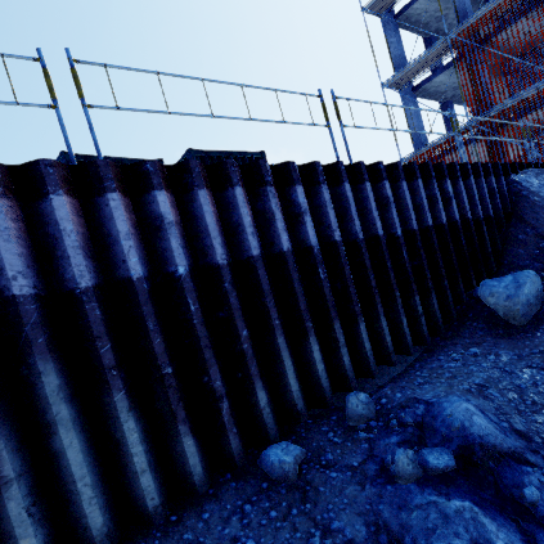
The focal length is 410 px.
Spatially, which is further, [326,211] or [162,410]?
[326,211]

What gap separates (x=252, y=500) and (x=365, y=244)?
13.9 ft

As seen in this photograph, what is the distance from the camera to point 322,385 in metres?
5.43

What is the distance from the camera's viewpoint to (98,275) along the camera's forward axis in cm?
438

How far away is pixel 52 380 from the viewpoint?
384 centimetres

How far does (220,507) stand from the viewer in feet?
13.3

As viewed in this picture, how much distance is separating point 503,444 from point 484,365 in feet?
5.83

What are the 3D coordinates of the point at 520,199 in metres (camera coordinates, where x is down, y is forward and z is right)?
(-1.70, 9.46, 5.93)

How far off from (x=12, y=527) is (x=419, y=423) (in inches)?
159

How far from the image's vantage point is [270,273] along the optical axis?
5571 millimetres

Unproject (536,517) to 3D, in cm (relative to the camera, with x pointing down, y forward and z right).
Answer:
(228, 333, 246)

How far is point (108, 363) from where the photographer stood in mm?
4119

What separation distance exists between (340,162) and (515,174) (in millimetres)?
6422

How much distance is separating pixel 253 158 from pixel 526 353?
30.5 ft

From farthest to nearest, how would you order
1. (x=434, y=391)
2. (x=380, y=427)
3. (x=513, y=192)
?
(x=513, y=192)
(x=434, y=391)
(x=380, y=427)

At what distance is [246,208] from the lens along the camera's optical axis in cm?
542

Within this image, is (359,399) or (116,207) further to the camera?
(359,399)

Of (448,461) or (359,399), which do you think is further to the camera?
(359,399)

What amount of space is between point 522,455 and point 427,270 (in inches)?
155

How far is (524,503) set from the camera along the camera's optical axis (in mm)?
3474

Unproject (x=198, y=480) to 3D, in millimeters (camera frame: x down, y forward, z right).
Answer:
(2233, 4272, -774)

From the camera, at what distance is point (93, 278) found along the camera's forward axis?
429 cm

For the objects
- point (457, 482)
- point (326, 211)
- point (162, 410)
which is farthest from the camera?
point (326, 211)
